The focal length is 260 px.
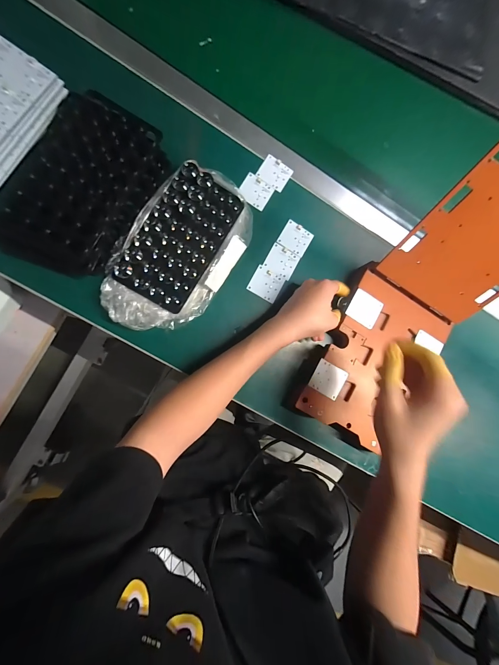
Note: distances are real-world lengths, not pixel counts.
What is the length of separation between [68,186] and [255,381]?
34.0 cm

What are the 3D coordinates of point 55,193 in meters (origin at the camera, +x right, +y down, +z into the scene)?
(-0.224, -0.161, 0.304)

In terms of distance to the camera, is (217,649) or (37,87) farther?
(37,87)

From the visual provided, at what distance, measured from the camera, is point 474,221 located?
32.1 cm

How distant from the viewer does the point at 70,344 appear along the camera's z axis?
0.986 metres

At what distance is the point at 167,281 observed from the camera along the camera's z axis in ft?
1.196

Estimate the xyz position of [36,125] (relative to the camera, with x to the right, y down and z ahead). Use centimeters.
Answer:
(-25.9, -25.2, 32.0)

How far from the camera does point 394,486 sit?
0.263 meters

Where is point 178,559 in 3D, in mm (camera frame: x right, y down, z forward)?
(-66, 211, 244)

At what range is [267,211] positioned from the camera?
0.409m

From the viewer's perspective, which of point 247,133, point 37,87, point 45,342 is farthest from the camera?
point 45,342

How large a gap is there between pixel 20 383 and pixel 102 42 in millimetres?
608

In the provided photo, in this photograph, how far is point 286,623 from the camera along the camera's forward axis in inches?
9.80

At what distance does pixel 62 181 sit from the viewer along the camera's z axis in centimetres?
30.6

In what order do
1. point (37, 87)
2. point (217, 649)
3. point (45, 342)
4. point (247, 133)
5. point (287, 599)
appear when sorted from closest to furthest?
point (217, 649) → point (287, 599) → point (37, 87) → point (247, 133) → point (45, 342)

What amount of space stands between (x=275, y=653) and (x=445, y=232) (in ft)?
1.578

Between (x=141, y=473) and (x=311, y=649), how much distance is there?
8.75 inches

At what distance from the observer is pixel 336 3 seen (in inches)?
17.19

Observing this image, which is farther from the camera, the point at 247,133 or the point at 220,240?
the point at 247,133

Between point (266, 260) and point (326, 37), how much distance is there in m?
0.592

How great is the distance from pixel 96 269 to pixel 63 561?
0.305 meters

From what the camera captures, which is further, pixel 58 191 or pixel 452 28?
pixel 452 28

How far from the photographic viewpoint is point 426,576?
117.2cm
